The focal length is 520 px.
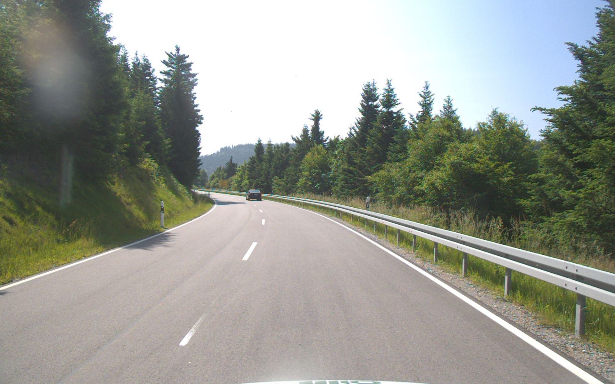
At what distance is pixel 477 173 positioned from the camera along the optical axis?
27992 mm

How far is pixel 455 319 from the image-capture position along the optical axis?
6.26 meters

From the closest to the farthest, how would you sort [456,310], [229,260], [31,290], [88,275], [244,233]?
[456,310] < [31,290] < [88,275] < [229,260] < [244,233]

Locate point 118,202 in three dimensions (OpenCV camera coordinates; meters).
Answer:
(-9.02, 0.60, 24.00)

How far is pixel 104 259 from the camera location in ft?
39.1

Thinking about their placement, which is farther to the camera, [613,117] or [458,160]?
[458,160]

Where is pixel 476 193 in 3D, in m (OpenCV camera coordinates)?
(8.85, 0.24, 27.87)

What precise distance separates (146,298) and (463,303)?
176 inches

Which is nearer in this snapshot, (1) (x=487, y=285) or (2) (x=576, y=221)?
(1) (x=487, y=285)

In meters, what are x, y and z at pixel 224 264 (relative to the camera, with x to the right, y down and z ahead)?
(-1.84, 1.50, 10.78)

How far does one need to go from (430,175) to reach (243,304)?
25.2 m

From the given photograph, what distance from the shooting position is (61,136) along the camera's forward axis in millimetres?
20934

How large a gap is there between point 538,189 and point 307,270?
11.3m

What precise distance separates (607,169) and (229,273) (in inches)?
338

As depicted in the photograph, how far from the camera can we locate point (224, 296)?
7.55 metres

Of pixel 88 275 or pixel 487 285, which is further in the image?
pixel 88 275

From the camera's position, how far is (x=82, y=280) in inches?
352

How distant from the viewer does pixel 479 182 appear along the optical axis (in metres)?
29.5

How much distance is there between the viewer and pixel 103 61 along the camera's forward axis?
70.8 ft

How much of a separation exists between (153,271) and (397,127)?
143 ft

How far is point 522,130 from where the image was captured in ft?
101

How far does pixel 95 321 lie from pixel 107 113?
18.1 m

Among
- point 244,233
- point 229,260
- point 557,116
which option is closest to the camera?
point 229,260
